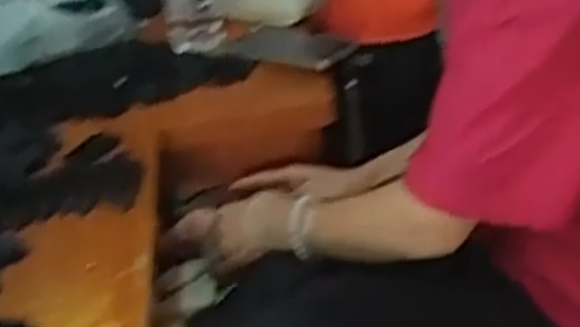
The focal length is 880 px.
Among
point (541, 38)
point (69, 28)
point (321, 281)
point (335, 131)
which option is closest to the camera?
point (541, 38)

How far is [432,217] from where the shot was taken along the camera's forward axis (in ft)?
2.285

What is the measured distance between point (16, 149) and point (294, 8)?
0.560m

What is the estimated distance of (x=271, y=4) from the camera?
4.271 feet

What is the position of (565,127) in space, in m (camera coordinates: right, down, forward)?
(0.202, -0.027, 0.632)

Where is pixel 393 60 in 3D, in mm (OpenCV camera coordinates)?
(148, -148, 1258)

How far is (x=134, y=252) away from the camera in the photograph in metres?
0.780

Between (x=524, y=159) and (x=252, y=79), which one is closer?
(x=524, y=159)

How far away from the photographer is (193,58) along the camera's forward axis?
1.145 metres

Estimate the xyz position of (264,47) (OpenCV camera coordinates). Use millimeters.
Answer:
(-32, -149, 1135)

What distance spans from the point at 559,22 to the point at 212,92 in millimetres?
496

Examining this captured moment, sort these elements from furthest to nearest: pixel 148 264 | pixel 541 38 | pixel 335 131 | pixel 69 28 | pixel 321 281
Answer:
pixel 69 28, pixel 335 131, pixel 148 264, pixel 321 281, pixel 541 38

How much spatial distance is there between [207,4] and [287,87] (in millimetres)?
244

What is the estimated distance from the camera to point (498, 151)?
64.2 cm

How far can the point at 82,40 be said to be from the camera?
3.782ft

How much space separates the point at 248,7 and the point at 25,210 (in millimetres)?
555

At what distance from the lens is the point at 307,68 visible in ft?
3.512

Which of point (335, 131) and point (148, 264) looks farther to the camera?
point (335, 131)

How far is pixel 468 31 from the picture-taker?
2.021 feet

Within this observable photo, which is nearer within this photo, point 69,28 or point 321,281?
point 321,281

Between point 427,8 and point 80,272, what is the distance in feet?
2.628

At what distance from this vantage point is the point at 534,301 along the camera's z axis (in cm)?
70.4

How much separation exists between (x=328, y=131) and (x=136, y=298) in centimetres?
35.6
